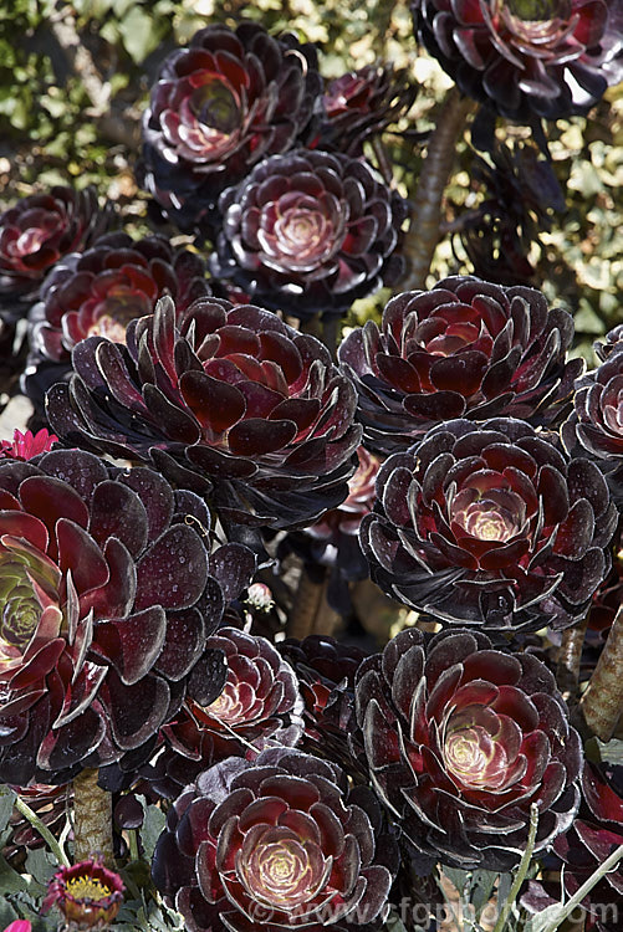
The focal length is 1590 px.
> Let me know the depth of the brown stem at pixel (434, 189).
134.7 cm
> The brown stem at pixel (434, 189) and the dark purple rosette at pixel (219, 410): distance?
51.6 cm
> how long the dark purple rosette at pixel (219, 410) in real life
16.6 cm
